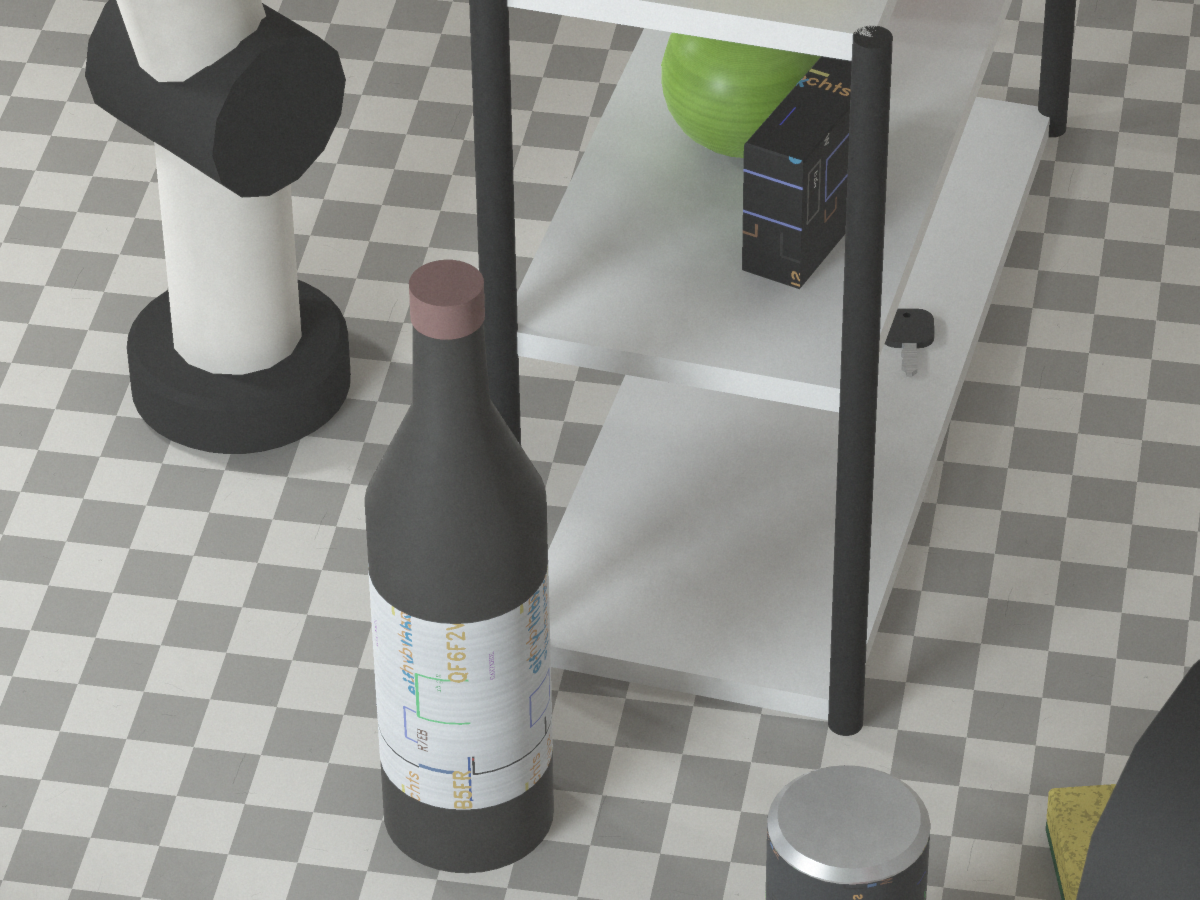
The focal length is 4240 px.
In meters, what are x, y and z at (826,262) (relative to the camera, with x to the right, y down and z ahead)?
(0.100, -0.083, 1.867)

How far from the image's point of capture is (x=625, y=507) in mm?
2022

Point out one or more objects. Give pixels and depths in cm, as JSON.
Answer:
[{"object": "key", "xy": [911, 335], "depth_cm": 211.2}, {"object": "bottle", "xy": [459, 603], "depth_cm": 175.5}]

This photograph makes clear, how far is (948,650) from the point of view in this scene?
1964 millimetres

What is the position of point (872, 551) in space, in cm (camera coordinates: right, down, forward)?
(12.8, 4.8, 199.7)

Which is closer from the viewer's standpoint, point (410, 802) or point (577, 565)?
point (410, 802)

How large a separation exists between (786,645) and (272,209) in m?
0.323

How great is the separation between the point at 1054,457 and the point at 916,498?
84mm

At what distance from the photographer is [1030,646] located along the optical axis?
1.966 m

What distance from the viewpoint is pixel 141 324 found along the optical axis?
2.096 m

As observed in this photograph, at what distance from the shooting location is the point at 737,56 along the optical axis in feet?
6.157

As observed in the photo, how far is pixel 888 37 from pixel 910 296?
47.2 cm

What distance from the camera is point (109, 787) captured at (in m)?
1.902

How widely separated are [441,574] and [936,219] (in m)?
0.533

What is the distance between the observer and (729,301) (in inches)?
72.71

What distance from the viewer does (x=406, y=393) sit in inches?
82.99

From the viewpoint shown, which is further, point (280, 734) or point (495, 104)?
point (280, 734)

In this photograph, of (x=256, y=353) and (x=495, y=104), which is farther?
(x=256, y=353)
